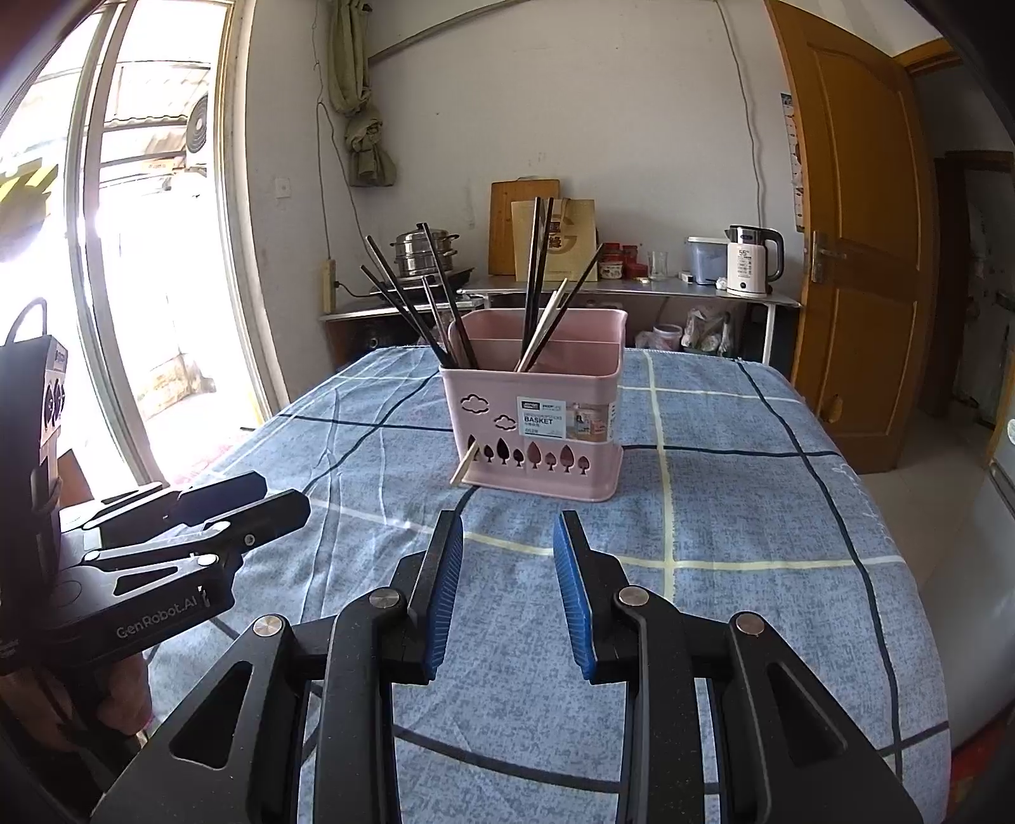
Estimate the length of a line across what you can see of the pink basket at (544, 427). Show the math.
True span ≈ 13.7 cm
Edges: (447, 400), (616, 405)
Span in pixels = √((616 − 447)² + (405 − 400)²) = 169 px
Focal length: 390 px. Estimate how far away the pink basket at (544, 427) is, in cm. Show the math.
Depth = focal length × true span / span in pixels = 390 × 13.7 / 169 = 31.6 cm
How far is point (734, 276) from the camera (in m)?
1.043
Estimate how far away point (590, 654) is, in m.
0.068
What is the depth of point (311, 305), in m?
1.416
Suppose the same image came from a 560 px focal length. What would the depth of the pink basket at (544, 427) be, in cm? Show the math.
Depth = focal length × true span / span in pixels = 560 × 13.7 / 169 = 45.4 cm
